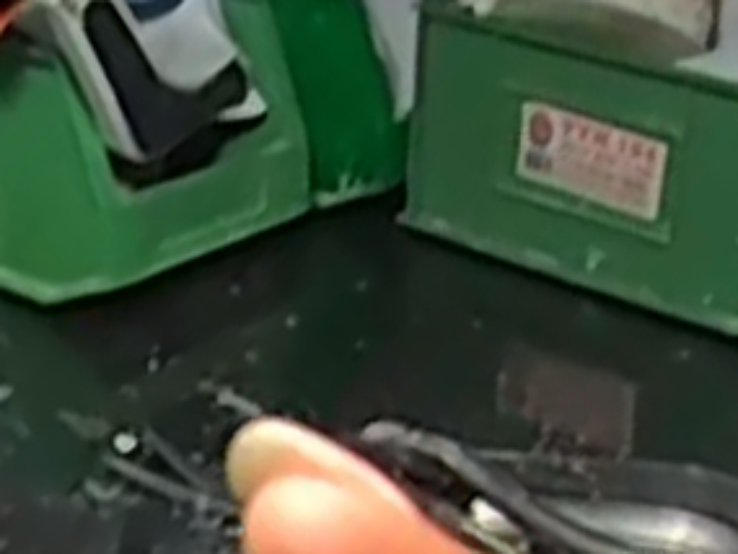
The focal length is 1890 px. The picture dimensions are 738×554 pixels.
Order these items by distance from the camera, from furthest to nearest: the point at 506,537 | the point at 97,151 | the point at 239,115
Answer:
the point at 239,115 → the point at 97,151 → the point at 506,537

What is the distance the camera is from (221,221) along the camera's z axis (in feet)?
2.07

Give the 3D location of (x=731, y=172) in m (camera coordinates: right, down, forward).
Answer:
(0.118, -0.034, 0.605)

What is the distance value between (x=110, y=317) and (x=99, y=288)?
20mm

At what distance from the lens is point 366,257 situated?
0.68 m

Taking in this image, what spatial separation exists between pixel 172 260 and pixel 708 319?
0.18m

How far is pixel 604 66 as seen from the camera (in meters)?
0.63

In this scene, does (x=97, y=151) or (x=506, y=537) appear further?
(x=97, y=151)

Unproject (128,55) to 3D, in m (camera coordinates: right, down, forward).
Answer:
(-0.070, -0.065, 0.558)

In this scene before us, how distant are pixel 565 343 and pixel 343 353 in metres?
0.09

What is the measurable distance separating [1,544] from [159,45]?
20.8cm

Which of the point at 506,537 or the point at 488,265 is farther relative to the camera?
the point at 488,265

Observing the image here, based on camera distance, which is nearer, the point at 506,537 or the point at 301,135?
the point at 506,537

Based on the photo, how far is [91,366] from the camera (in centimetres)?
58.7

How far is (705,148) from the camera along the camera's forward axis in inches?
24.06

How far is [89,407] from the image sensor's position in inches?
21.69

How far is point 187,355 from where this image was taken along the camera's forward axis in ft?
1.94

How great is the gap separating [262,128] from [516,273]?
103 millimetres

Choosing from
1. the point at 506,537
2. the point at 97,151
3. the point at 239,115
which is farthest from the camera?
the point at 239,115

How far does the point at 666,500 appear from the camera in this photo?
0.52 meters

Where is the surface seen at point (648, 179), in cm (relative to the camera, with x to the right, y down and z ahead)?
(9.4, -3.3, 62.9)

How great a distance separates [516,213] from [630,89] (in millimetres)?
68

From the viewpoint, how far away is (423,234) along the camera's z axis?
68.6 cm
